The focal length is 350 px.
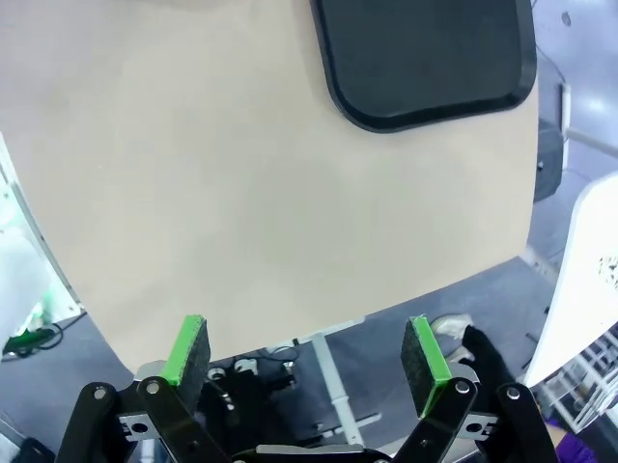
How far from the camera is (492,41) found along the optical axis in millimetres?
306

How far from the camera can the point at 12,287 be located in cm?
34.6

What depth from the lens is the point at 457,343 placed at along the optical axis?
175.7 cm

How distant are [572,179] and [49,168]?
79.99 inches

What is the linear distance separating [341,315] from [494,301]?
1695mm

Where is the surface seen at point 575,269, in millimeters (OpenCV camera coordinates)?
(544, 62, 573)

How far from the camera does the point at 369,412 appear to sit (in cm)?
200.5

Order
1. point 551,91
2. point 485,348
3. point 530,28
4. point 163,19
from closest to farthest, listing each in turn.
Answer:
point 163,19
point 530,28
point 551,91
point 485,348

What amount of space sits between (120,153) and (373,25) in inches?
10.29

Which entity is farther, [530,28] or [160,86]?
[530,28]

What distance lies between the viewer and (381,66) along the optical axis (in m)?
0.299

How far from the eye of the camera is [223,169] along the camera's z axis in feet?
1.040

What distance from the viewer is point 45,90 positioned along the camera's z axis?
0.232 metres

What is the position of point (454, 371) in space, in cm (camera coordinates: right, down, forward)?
(4.5, 4.2, 9.8)

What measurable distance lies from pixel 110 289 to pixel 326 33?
0.343 metres

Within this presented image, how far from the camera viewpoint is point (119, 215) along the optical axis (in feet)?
1.017

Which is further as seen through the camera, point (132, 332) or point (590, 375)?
point (590, 375)

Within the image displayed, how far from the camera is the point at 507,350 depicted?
211.3 cm

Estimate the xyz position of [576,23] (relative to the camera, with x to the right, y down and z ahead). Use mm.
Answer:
(1212, -984, 1019)

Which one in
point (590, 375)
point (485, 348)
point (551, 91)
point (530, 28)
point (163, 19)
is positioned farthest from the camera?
point (590, 375)

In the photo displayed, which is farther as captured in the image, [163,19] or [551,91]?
[551,91]

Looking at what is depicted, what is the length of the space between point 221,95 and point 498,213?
37.9 centimetres

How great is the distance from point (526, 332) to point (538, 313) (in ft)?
0.522
